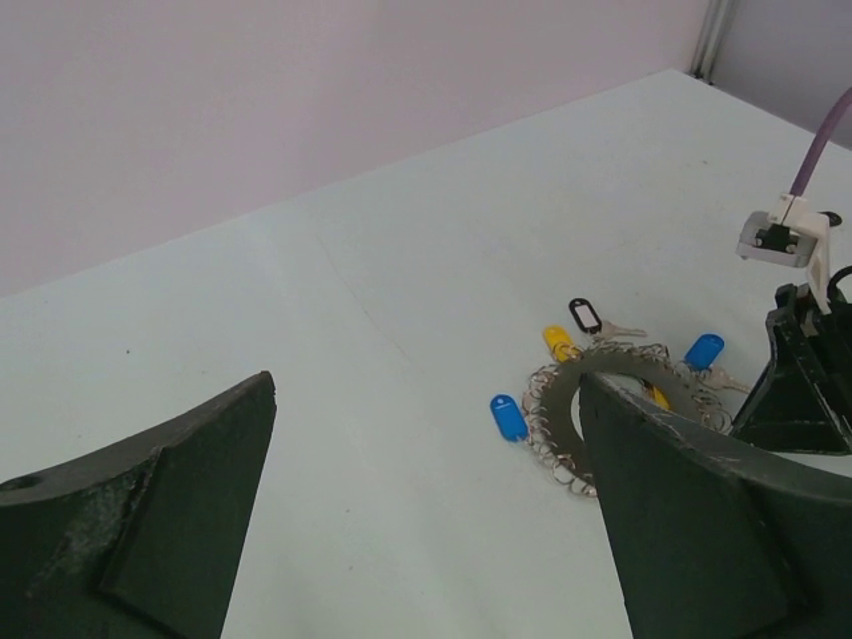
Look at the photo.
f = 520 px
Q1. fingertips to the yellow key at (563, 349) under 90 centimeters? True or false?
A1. true

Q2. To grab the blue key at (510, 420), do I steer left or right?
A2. right

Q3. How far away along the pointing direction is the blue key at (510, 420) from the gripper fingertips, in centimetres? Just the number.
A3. 14.1

